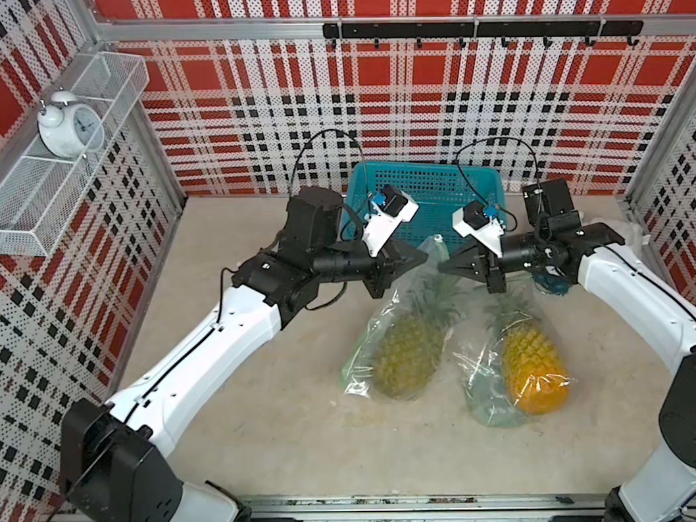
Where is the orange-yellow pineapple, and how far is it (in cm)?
(537, 369), 82.6 cm
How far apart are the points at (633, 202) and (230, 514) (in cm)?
114.5
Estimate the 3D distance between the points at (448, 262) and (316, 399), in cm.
37.6
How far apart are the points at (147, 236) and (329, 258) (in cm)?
71.1
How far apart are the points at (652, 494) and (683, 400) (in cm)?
20.0
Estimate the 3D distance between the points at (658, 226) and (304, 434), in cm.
96.2
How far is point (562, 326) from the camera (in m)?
0.95
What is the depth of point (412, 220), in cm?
64.5
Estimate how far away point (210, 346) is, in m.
0.48
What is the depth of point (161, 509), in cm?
44.2
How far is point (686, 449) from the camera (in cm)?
49.0
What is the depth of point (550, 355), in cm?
84.8
